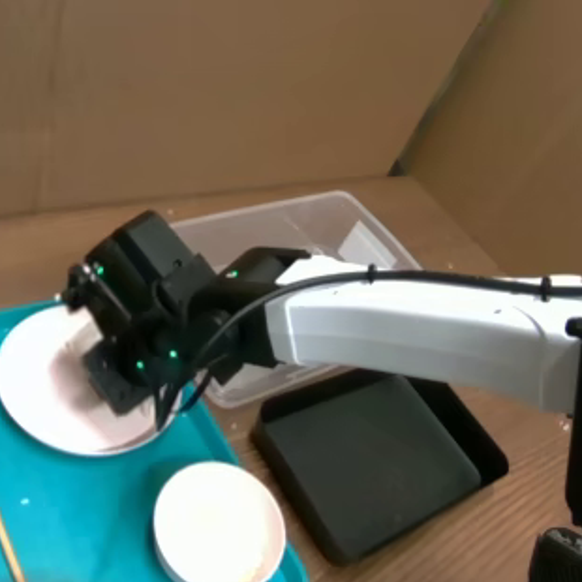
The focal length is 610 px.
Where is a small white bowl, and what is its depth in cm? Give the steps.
Location: (220, 520)
Edge pixels: (154, 529), (284, 529)
Span in the image = 284 - 154 = 130 px
True span ≈ 11.7 cm
Depth = focal length × true span / span in the image = 610 × 11.7 / 130 = 54.9 cm
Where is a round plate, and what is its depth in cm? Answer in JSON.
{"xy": [57, 408], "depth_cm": 59.6}
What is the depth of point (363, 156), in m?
1.036
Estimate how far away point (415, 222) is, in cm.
105.4
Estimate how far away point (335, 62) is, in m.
0.828
